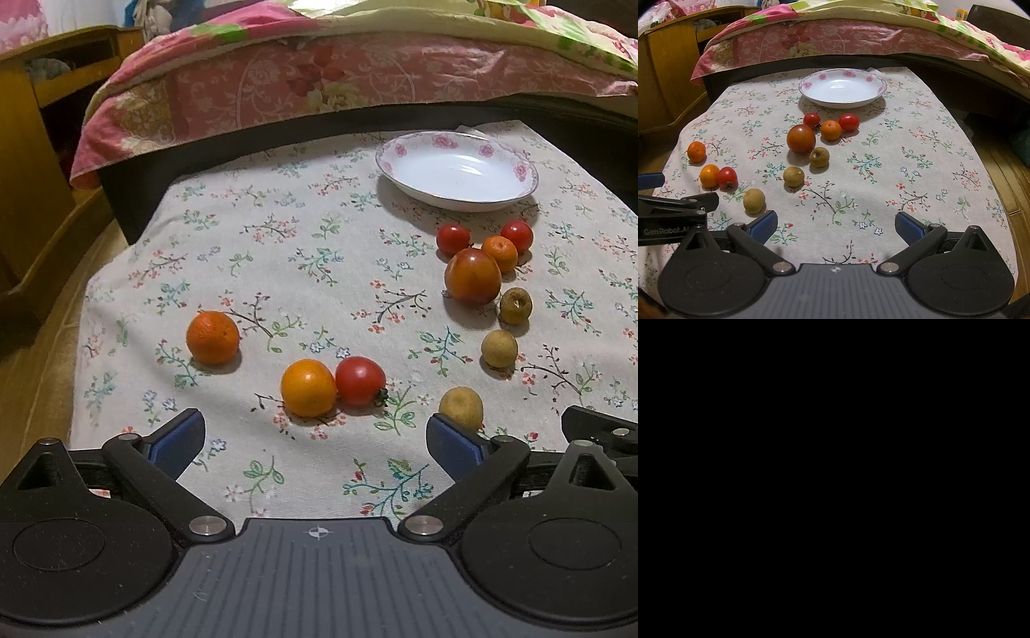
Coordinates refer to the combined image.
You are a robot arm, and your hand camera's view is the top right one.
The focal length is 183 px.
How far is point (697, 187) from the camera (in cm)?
21.0
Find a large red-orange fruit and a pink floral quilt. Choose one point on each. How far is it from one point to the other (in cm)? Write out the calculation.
Large red-orange fruit: pixel (801, 139), depth: about 23.4 cm
Pink floral quilt: pixel (834, 37), depth: about 40.6 cm
Gap across the image: about 32.7 cm
Depth gap = 40.6 - 23.4 = 17.2 cm
Total distance = sqrt(gap across the image^2 + depth gap^2) = sqrt(32.7^2 + 17.2^2) = 36.9 cm
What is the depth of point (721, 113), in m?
0.348
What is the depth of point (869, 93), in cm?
35.9
